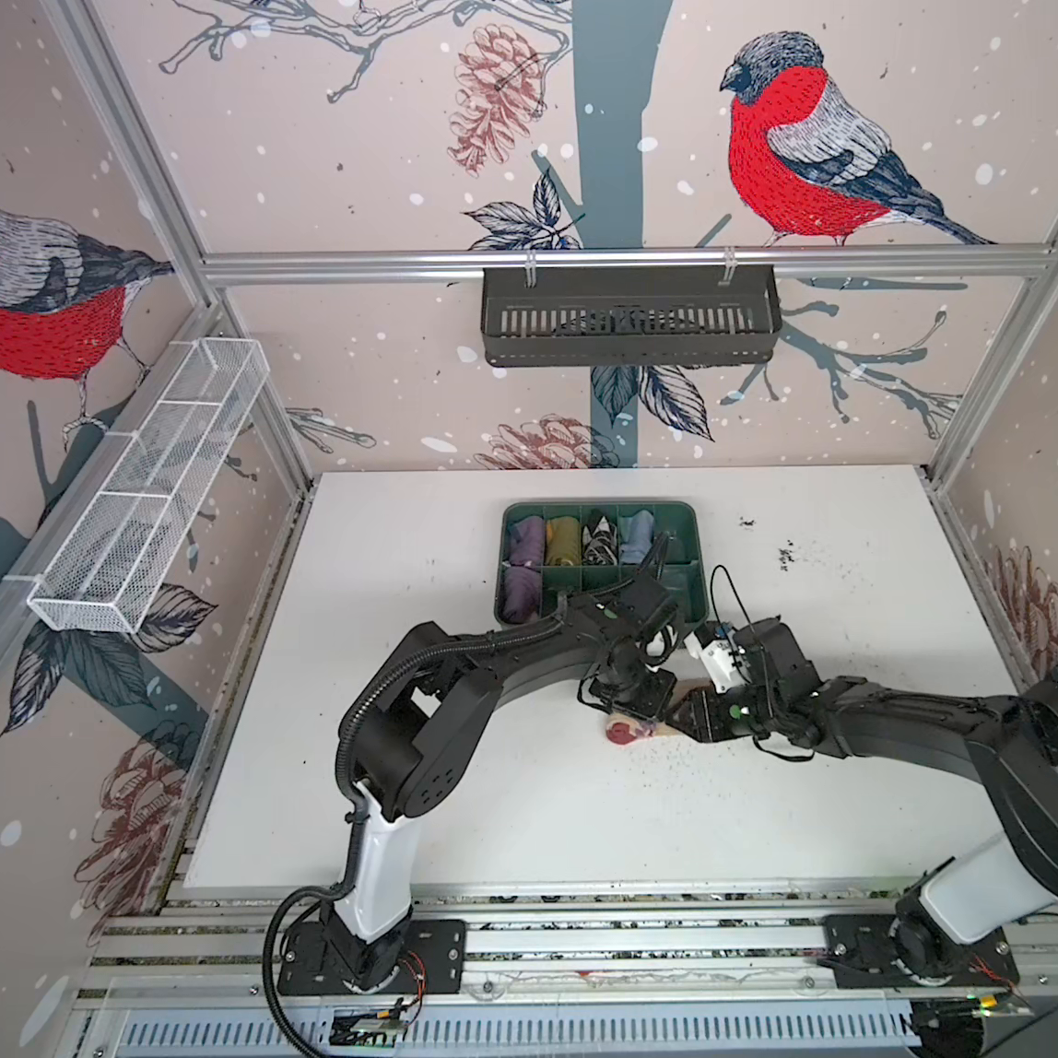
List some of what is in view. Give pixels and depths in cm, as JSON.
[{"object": "purple striped sock", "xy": [521, 587], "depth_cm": 98.0}, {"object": "black hanging wire basket", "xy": [724, 323], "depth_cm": 94.4}, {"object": "rolled purple sock", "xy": [525, 536], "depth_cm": 106.0}]
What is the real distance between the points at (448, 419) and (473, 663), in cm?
72.9
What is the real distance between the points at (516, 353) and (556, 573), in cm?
33.1
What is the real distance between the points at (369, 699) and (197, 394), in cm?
59.9
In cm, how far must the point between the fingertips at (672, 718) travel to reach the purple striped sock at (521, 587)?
28.2
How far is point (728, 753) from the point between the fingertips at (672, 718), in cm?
8.8
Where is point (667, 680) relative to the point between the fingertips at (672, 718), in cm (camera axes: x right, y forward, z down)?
-1.5, -7.0, -6.6
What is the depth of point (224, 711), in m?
0.992
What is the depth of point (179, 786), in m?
0.915
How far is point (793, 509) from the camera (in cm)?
118.1
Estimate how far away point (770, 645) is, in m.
0.728
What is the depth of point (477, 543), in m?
1.161
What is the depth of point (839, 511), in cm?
117.8
